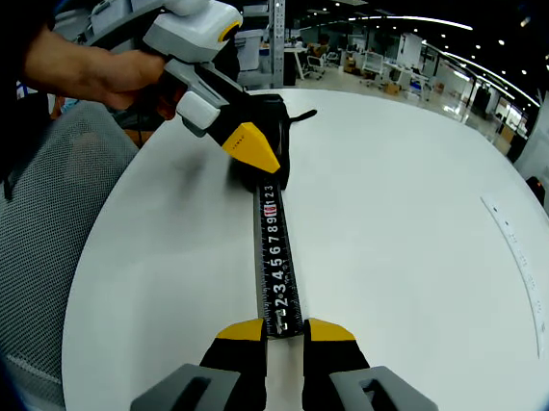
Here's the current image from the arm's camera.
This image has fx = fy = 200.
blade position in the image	x=273, y=257
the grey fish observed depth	grey fish not found
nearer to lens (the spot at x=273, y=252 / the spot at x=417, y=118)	the spot at x=273, y=252
